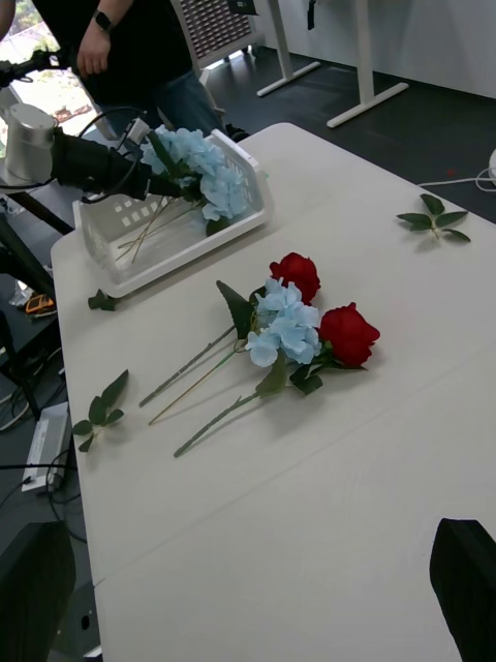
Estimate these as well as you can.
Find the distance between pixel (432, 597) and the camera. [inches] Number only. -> 14.2
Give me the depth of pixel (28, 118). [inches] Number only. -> 24.6
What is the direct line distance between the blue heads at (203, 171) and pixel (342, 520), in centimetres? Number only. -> 64.4
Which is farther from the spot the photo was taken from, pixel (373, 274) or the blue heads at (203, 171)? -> blue heads at (203, 171)
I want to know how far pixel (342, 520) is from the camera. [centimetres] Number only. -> 42.3
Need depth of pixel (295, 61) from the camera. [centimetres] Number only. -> 354.1
